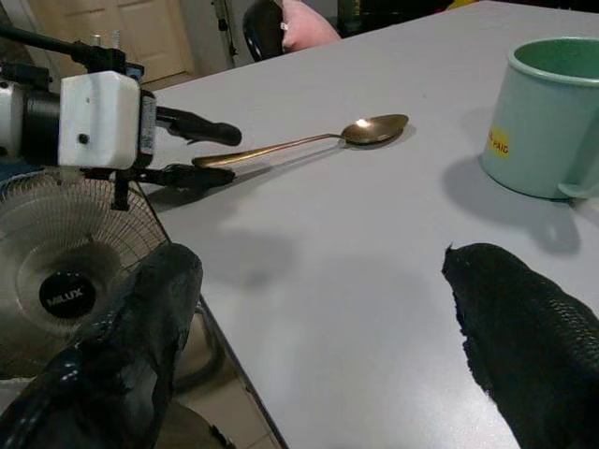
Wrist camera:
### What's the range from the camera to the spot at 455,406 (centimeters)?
I'd estimate 16.6 centimeters.

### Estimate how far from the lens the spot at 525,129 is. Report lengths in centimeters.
Estimated at 24.4 centimeters.

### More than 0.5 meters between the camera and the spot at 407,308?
No

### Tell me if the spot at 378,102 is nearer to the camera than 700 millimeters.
Yes

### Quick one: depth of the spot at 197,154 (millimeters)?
Somewhere near 351 millimeters.

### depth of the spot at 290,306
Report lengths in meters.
The depth is 0.215 meters.

